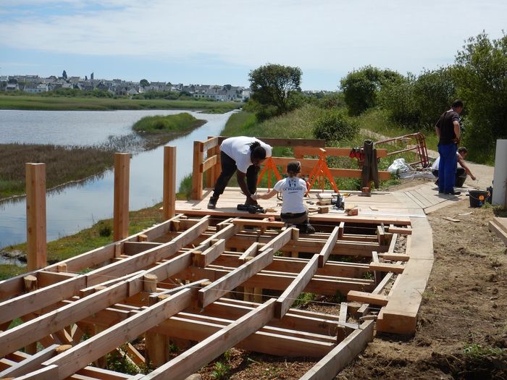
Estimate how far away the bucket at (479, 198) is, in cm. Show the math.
Edges: (468, 195), (487, 195)
True size ≈ 32.1 cm
Size in pixels = 487 - 468 = 19 px
Focal length ≈ 620 px
Depth = focal length * true size / size in pixels = 620 * 32.1 / 19 = 1047.5 cm
